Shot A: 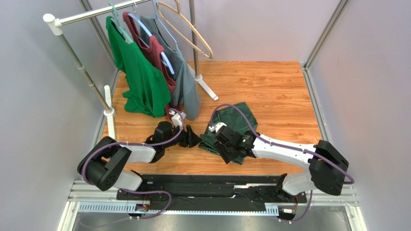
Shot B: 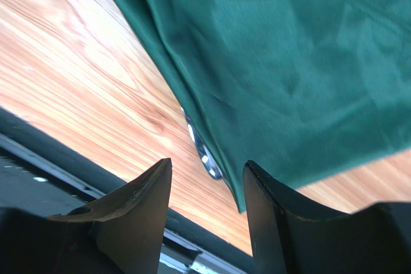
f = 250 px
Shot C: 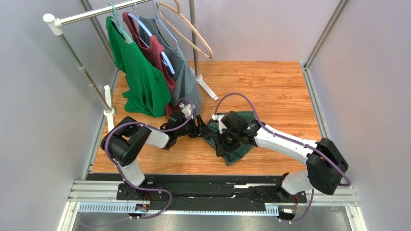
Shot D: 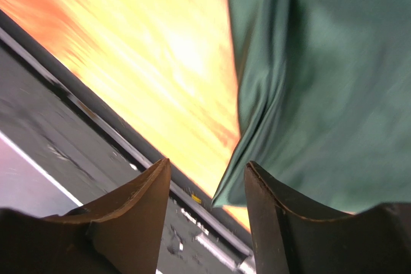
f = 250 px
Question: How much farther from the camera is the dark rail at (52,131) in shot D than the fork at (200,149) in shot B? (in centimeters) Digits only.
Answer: 10.0

